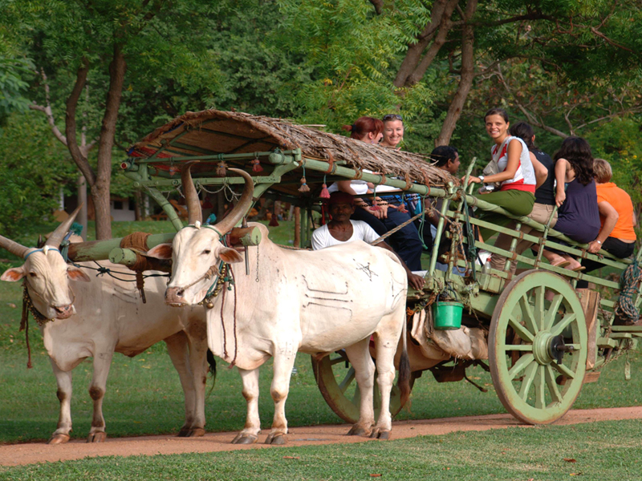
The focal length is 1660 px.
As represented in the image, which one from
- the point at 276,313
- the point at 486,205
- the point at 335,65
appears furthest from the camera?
the point at 335,65

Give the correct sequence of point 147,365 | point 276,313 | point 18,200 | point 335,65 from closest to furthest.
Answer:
point 276,313 → point 335,65 → point 147,365 → point 18,200

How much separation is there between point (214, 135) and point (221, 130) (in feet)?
1.01

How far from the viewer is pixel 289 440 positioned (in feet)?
49.2

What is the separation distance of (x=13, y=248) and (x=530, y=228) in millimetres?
5912

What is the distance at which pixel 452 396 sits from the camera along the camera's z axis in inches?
1002

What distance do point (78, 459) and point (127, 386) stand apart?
13.9m

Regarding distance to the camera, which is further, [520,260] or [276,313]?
[520,260]

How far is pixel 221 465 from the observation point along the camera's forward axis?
37.8 ft

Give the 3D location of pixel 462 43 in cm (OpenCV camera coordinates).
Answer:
(273, -380, 3189)

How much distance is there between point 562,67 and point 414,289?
61.1 feet

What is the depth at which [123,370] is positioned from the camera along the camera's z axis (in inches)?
1160

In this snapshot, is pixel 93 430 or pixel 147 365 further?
pixel 147 365

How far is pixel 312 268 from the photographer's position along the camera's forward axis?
14.8 m

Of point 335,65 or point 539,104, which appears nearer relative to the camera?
point 335,65

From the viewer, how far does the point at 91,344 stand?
1549 centimetres

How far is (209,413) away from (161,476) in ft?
33.0

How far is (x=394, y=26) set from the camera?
1035 inches

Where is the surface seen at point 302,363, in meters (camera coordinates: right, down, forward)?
(-0.37, 2.39, 32.16)

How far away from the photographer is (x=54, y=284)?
14414 mm

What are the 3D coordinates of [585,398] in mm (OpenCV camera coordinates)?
(3822, 2291, 23922)

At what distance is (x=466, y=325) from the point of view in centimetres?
1777

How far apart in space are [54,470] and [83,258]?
395 cm
